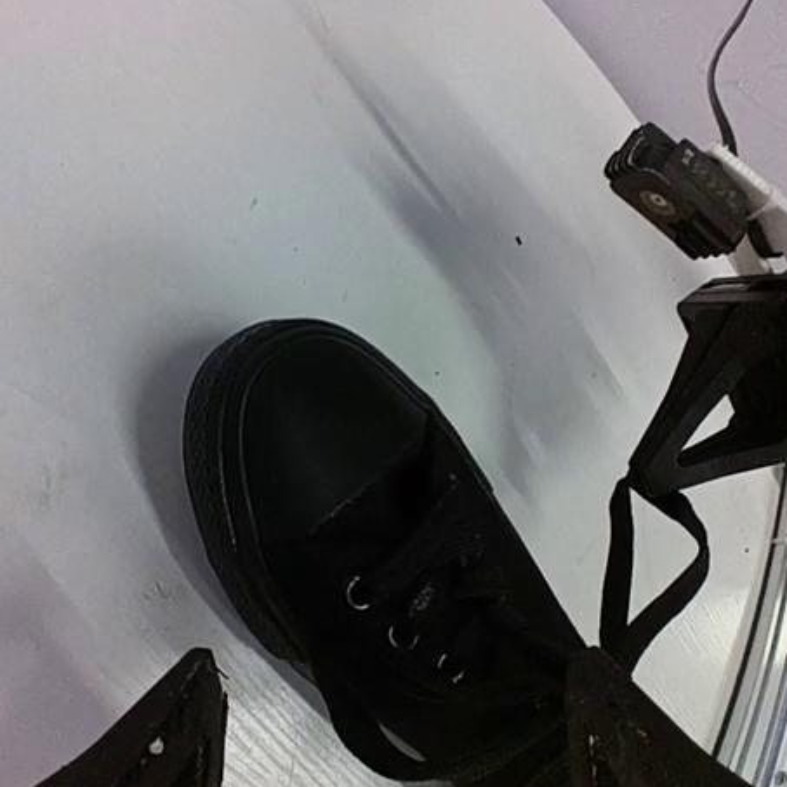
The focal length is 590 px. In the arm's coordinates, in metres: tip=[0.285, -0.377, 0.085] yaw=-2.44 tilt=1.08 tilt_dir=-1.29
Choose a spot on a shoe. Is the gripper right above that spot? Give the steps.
Shoe: at (365, 549)
Where the gripper would land: (235, 664)
Error right in the picture ≈ 0.014 m
Error up in the picture ≈ 0.030 m
Picture right, in the arm's axes = (cos(yaw), sin(yaw)) = (cos(-2.44), sin(-2.44)) = (-0.764, -0.645)
Picture up, in the arm's axes = (-sin(yaw), cos(yaw)) = (0.645, -0.764)
Move = error right × picture right + error up × picture up = 0.014 × (-0.764, -0.645) + 0.030 × (0.645, -0.764) = (0.009, -0.032) m
Target = tip + move = (0.285, -0.377) + (0.009, -0.032) = (0.294, -0.409) m
Length of the move = √(0.009² + (-0.032)²) = 0.033 m
Lined up (within 0.02 m)? 0.033 ≥ 0.02, so no
